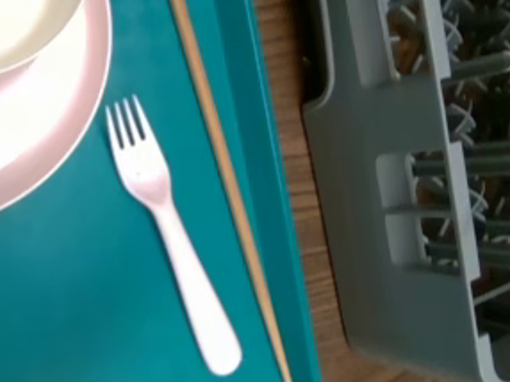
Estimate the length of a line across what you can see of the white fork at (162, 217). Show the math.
Real size ≈ 15.7 cm
Opposite edges: (117, 104), (225, 374)
Size in the image = √((225 - 117)² + (374 - 104)²) = 291 px
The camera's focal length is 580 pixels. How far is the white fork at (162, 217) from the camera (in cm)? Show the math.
Depth = focal length × real size / size in the image = 580 × 15.7 / 291 = 31.3 cm
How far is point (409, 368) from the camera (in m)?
0.332
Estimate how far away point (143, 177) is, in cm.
29.9
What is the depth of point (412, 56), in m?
0.286
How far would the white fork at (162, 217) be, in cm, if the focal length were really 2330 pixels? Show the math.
Depth = focal length × real size / size in the image = 2330 × 15.7 / 291 = 125.7 cm
